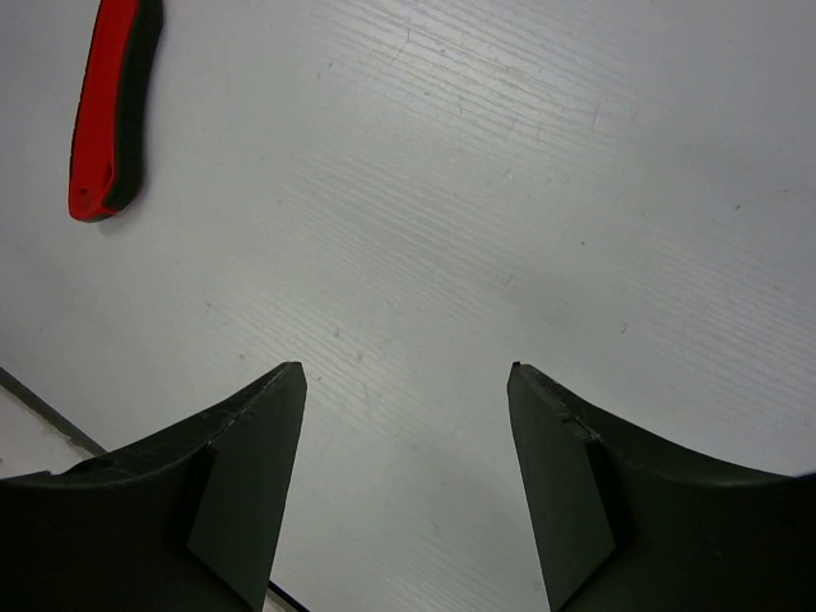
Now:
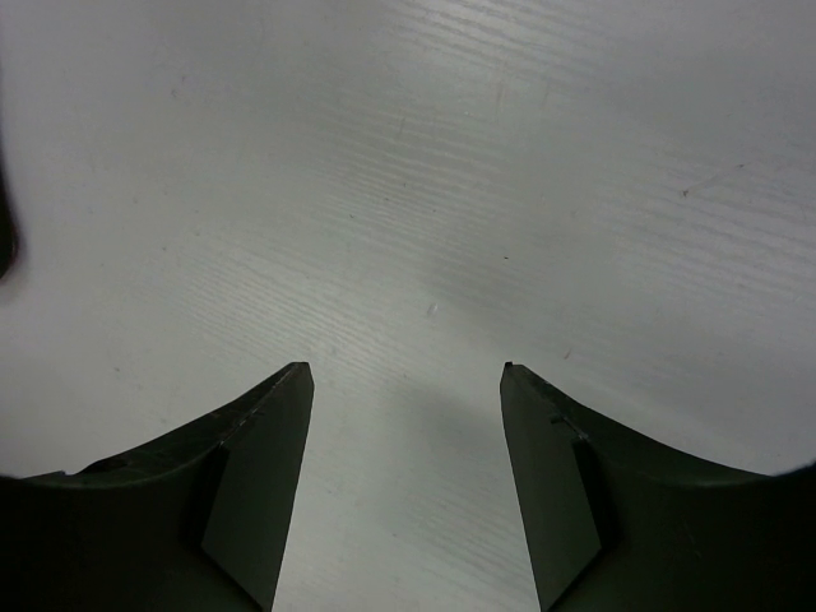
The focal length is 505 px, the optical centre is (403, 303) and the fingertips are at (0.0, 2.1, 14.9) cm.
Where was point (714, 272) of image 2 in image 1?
[756, 273]
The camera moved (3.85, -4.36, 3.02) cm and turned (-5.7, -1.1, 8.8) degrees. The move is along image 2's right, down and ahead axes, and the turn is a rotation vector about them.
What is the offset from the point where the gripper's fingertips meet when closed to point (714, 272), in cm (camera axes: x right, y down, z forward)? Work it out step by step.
Same point in image 1: (756, 273)
Lens distortion: small
Corrected for the turn = (756, 273) rotated by (5.7, 1.1, -8.8) degrees = (764, 165)
Parallax in y = 165 - 272 = -107 px
Pixels from centre = 165 - 303 = -138 px
Depth = (focal length * move down - pixels from centre * move ahead) / parallax = (505 * (-4.36) - (-138) * 3.02) / (-107) = (-2201.8 - (-416.76)) / (-107) = -1785.04 / (-107) = 16.7 cm
Right of the camera ≈ 10.5 cm
Down from the camera ≈ -1.1 cm
Offset = (right, down, depth) - fingertips = (10.5, -1.1, 16.7) - (0.0, 2.1, 14.9) = (10.5, -3.2, 1.8) cm
Between the fingers? no
